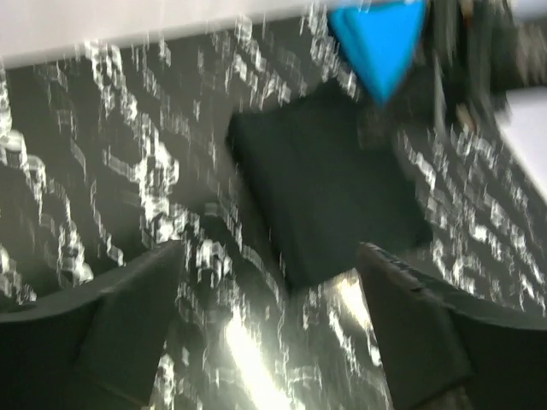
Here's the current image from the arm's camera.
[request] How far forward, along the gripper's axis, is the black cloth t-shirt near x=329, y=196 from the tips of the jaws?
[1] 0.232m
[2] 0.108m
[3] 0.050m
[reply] [1]
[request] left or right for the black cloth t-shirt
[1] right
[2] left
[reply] [1]
